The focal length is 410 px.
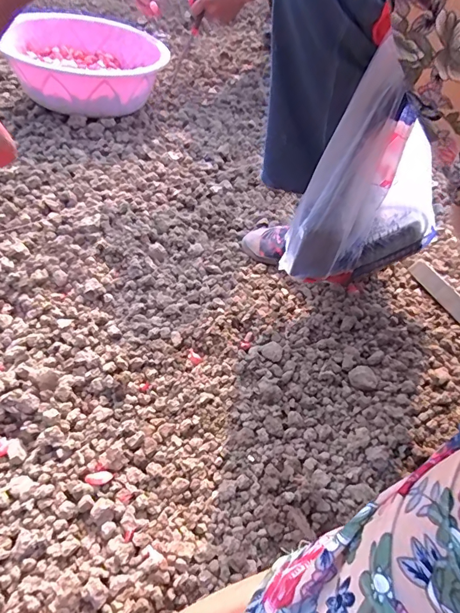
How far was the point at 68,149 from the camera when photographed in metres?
0.836

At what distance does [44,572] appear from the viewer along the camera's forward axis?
1.209 feet

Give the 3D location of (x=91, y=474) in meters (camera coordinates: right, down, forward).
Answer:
(-0.144, 0.176, 0.430)

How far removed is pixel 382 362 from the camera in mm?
565

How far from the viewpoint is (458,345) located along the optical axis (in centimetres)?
59.7

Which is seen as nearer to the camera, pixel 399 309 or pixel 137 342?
pixel 137 342

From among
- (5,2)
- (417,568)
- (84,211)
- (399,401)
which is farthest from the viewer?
(84,211)

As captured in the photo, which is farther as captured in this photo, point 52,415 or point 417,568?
point 52,415

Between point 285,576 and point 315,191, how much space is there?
15.79 inches

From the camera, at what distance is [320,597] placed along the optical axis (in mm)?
188

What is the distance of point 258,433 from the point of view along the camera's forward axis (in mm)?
475

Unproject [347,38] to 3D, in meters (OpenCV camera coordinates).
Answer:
(0.105, -0.241, 0.370)

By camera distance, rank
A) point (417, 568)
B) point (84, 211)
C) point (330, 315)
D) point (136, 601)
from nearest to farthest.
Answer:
point (417, 568) < point (136, 601) < point (330, 315) < point (84, 211)

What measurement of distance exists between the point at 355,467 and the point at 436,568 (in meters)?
0.328

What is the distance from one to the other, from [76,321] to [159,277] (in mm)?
138

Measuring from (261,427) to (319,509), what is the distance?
103 mm

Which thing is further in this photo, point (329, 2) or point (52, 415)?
point (52, 415)

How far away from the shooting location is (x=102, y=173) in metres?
0.788

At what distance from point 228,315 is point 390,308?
251 mm

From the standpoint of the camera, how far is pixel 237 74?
1236mm

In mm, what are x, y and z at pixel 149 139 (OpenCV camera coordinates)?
(-178, -369, 910)

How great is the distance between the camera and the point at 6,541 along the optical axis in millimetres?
383

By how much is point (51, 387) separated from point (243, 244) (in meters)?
0.372
